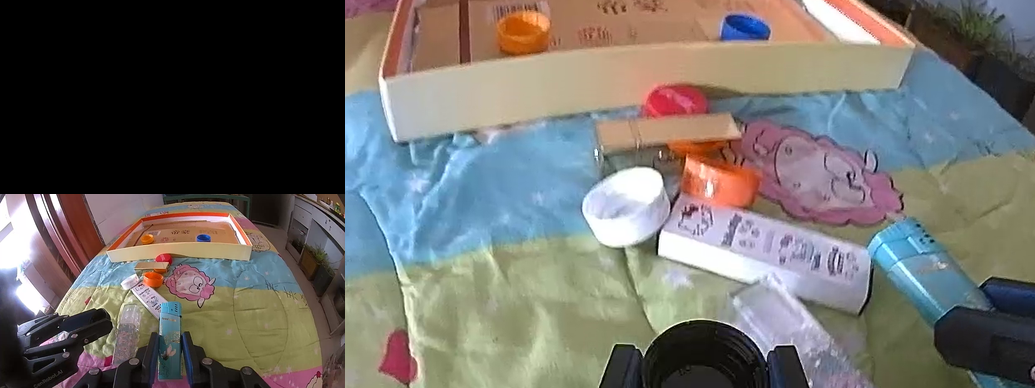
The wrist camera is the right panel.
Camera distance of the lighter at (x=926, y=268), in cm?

approx. 15.9 centimetres

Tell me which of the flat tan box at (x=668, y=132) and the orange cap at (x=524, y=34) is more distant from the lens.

the orange cap

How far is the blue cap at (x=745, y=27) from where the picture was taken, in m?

approx. 0.319 metres

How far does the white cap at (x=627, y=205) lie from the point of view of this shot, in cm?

approx. 18.2 centimetres

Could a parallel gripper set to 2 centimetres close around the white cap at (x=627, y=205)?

no

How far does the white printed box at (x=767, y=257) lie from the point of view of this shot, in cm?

approx. 17.8 centimetres

